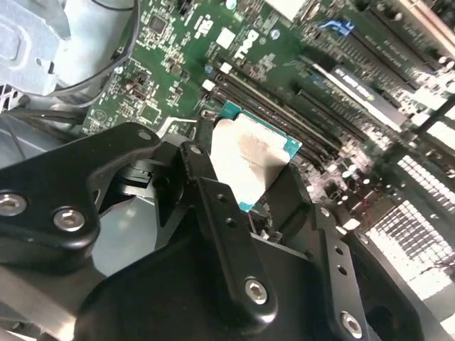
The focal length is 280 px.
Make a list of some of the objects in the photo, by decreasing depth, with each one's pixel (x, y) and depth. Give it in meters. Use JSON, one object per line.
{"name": "black cable", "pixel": [65, 137], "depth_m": 0.300}
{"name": "black cable", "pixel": [18, 113], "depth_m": 0.272}
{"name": "green motherboard", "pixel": [188, 58], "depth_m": 0.248}
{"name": "black cable", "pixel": [126, 53], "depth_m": 0.229}

